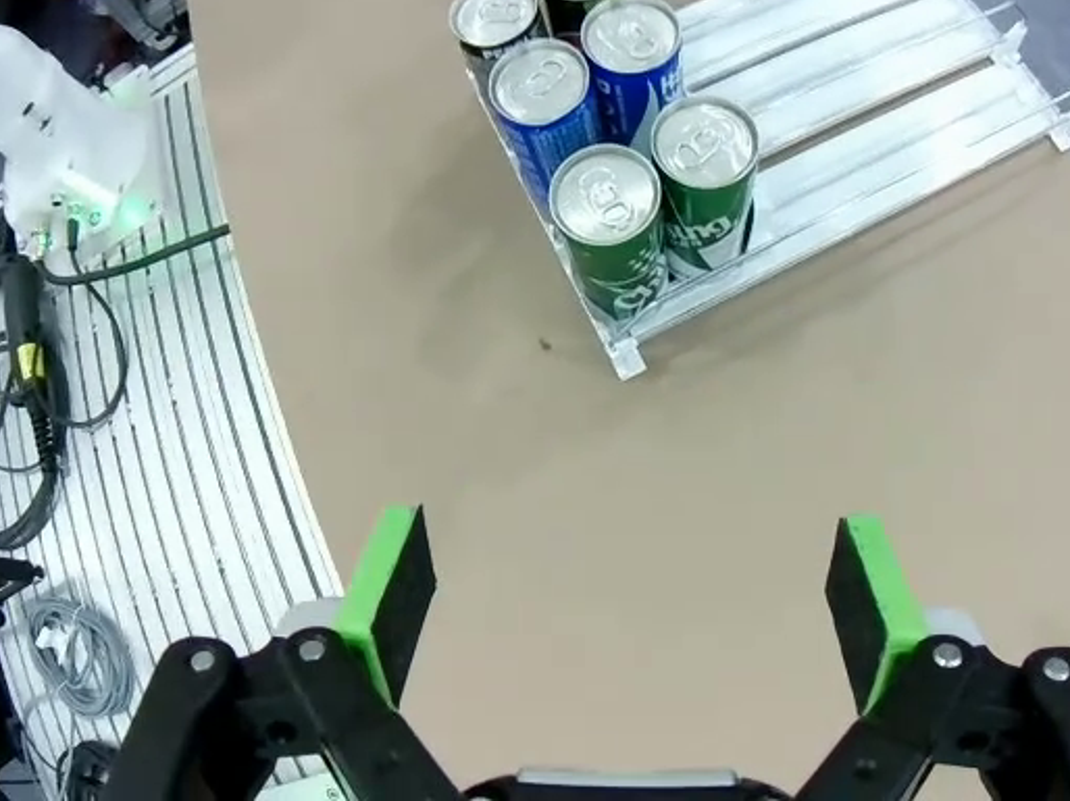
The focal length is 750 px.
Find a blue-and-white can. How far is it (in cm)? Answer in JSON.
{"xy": [542, 98], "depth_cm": 36.1}
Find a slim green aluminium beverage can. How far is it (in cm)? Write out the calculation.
Position in the image: (704, 136)
Opposite edges: (664, 190), (755, 176)
Span in the image = √((755 − 664)² + (190 − 176)²) = 92 px
Physical span ≈ 4.4 cm
Depth = focal length × physical span ÷ span in the image = 750 × 4.4 ÷ 92 = 35.9 cm
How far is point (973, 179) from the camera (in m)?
0.475
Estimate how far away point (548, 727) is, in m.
0.404
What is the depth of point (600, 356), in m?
0.466
